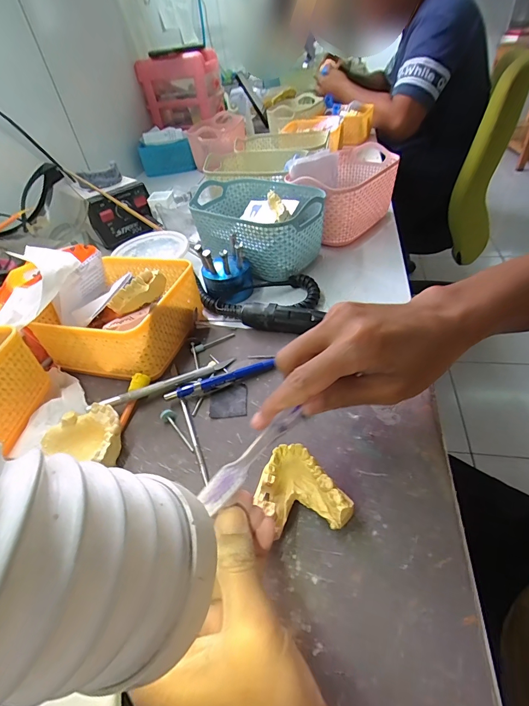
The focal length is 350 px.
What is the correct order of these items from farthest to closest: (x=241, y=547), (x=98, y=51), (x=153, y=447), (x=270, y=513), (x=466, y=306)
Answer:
(x=98, y=51), (x=153, y=447), (x=466, y=306), (x=270, y=513), (x=241, y=547)

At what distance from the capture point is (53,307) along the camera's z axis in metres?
0.363

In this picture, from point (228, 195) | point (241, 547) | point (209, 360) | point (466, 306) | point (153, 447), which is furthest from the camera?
point (228, 195)

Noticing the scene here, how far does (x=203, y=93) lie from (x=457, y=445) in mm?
1279

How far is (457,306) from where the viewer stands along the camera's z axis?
0.255 m

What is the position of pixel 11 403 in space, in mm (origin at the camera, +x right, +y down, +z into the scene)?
(-204, 40, 284)

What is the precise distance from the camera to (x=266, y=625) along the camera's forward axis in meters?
0.144

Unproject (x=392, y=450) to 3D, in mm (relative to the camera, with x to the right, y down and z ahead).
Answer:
(96, 73, 265)

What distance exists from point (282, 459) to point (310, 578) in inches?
2.77

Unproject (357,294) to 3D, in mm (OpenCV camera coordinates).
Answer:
(111, -70, 422)

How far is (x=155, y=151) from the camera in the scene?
0.862 metres

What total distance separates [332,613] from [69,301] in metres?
0.356

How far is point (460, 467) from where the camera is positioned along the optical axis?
0.575m

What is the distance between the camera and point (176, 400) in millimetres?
318

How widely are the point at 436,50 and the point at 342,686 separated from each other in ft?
4.036

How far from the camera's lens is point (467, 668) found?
175mm

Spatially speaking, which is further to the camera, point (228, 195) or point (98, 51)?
point (98, 51)

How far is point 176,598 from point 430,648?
0.520ft

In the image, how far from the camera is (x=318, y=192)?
17.83 inches

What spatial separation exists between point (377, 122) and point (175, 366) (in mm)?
988

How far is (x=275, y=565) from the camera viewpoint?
21.7 centimetres

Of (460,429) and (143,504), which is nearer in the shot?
(143,504)

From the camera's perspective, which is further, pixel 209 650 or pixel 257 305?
pixel 257 305
